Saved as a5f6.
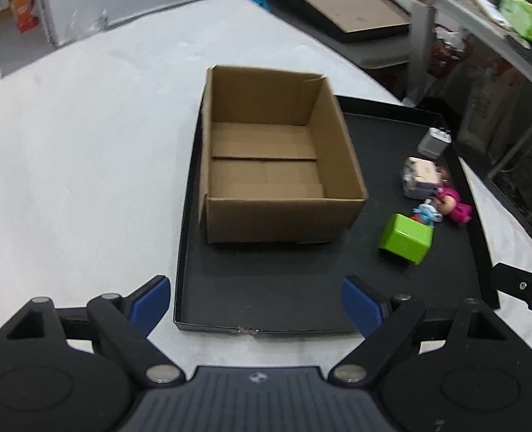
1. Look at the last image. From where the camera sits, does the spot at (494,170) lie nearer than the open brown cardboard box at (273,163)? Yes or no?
No.
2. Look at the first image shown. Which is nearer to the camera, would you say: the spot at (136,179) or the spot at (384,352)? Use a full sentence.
The spot at (136,179) and the spot at (384,352) differ in depth, and the closer of them is the spot at (384,352).
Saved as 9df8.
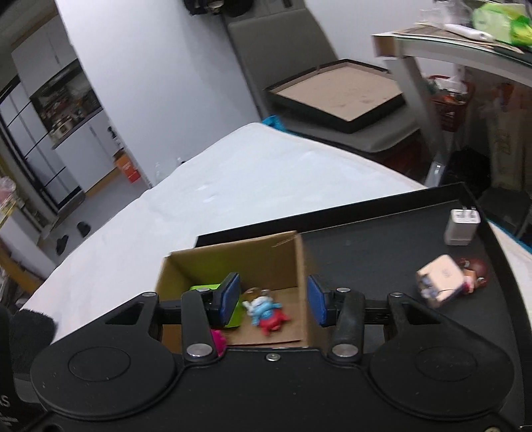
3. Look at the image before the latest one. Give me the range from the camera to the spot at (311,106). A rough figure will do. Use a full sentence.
The distance from the camera to the spot at (311,106) comes out to 420 mm.
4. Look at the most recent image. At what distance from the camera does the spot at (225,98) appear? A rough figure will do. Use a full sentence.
Measured from the camera, the spot at (225,98) is 1508 mm away.
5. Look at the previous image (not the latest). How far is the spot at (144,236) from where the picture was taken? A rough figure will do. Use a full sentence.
Judging by eye, the spot at (144,236) is 347 mm from the camera.
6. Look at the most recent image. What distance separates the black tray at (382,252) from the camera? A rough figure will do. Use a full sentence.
The range from the camera to the black tray at (382,252) is 289 mm.
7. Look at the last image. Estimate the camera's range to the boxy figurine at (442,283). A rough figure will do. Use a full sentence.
The z-distance from the camera to the boxy figurine at (442,283) is 197 mm.
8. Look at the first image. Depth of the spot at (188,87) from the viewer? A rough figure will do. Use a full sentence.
Relative to the camera, the spot at (188,87) sits at a depth of 492 mm.
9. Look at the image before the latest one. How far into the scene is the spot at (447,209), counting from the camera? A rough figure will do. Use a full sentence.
The spot at (447,209) lies at roughly 403 mm from the camera.
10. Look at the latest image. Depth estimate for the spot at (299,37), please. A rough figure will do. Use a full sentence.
The spot at (299,37) has a depth from the camera of 738 mm.
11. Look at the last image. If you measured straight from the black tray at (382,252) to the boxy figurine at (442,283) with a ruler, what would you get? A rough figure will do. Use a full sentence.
distance from the black tray at (382,252) to the boxy figurine at (442,283) is roughly 99 mm
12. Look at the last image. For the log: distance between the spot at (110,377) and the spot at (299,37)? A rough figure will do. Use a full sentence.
In the real scene, the spot at (110,377) and the spot at (299,37) are separated by 1005 mm, point to point.
